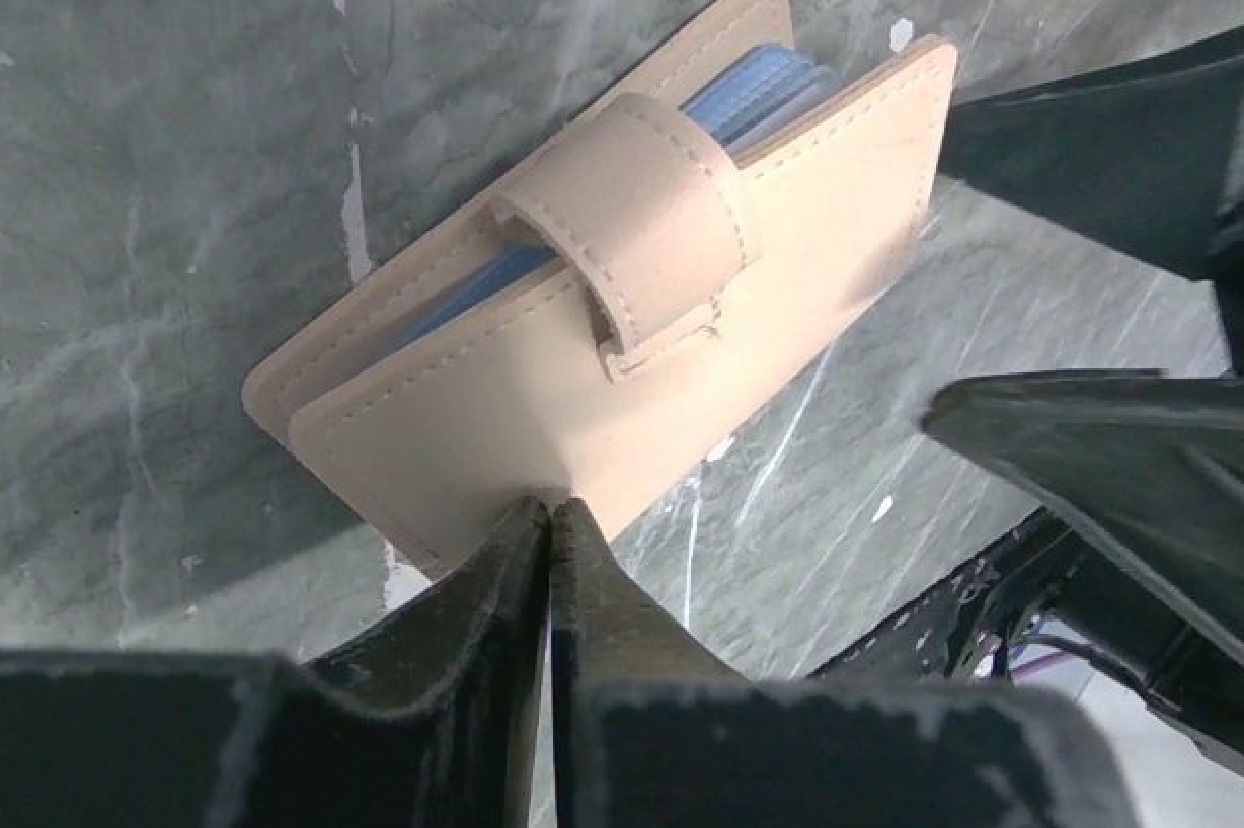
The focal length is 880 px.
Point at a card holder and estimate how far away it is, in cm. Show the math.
Position in the image: (582, 383)
Edge pixels: (358, 511), (947, 44)
Size in the image = sqrt((947 - 358)**2 + (511 - 44)**2) = 752 px
Real size ~ 10.4 cm
Distance from the camera = focal length * real size / size in the image = 880 * 10.4 / 752 = 12.2 cm
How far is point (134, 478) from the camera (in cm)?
11.7
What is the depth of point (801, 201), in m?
0.124
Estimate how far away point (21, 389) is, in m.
0.102
